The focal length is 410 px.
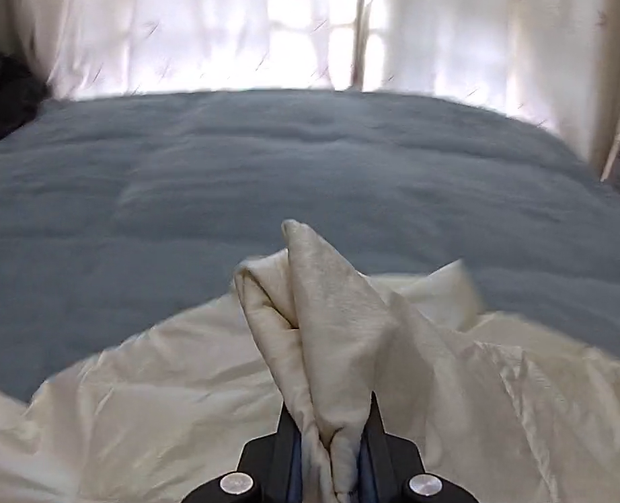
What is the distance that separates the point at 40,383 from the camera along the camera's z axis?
325mm

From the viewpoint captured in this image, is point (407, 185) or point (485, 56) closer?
point (407, 185)

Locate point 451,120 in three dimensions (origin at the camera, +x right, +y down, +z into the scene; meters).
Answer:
(0.343, -0.330, 0.947)

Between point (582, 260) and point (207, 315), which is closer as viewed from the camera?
point (207, 315)

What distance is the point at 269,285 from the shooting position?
0.132 metres

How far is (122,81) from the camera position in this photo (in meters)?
1.111

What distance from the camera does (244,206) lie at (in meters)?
0.568

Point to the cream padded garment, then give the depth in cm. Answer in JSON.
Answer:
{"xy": [163, 424], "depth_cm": 27.2}

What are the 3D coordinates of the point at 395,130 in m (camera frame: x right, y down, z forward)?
(0.180, -0.264, 0.857)

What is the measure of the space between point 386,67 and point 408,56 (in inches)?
2.90

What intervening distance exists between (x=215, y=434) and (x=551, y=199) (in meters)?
0.692

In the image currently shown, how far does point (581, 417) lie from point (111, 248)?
0.543 metres

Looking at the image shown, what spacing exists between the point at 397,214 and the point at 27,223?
1.820 ft

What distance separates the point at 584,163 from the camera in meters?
0.873

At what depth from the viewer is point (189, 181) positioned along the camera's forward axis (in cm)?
61.9

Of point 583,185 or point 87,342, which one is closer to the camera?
point 87,342

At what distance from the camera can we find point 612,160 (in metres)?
1.102

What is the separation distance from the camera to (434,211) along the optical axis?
0.594m
